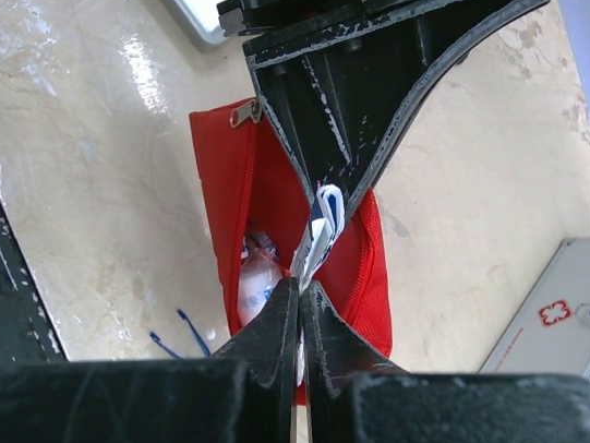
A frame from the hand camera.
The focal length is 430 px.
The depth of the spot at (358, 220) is 0.187 m.
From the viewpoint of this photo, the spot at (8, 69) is 0.329 m away.
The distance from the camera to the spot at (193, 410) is 0.031 m.
